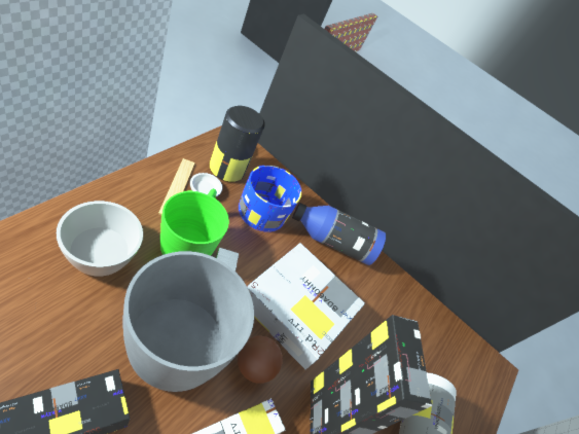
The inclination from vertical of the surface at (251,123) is 89°.
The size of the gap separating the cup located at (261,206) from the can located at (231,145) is 2.9 centimetres.
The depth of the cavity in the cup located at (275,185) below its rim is 6.7 centimetres.
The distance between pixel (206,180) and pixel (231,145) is 8.4 centimetres.
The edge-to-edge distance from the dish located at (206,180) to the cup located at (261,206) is 3.5 centimetres.
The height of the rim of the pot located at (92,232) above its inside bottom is 4.1 centimetres.
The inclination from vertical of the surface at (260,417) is 90°.
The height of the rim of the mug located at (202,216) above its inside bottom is 7.3 centimetres.
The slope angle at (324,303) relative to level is 0°.
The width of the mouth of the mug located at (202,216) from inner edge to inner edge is 8.7 centimetres.
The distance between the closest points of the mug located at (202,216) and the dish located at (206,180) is 2.5 centimetres.
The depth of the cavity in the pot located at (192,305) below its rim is 9.7 centimetres.
